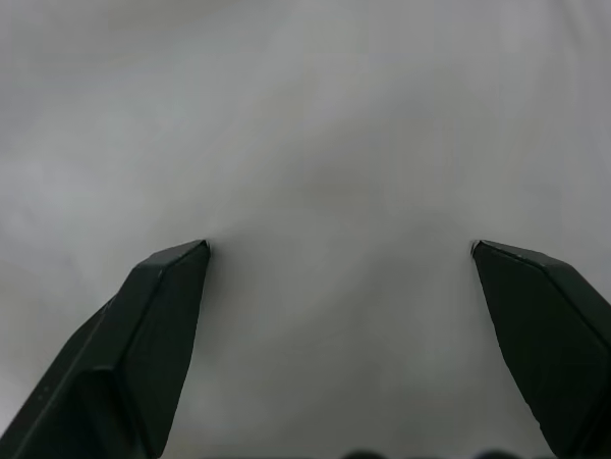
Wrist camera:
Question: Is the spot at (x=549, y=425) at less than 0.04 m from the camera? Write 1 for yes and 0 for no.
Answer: 0

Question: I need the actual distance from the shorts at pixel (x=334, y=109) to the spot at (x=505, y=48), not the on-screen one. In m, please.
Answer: 0.050

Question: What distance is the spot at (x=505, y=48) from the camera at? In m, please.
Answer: 0.107

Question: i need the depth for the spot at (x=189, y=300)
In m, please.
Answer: 0.083

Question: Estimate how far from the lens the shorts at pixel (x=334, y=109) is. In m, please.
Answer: 0.101

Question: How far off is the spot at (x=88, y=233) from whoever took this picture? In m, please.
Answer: 0.099

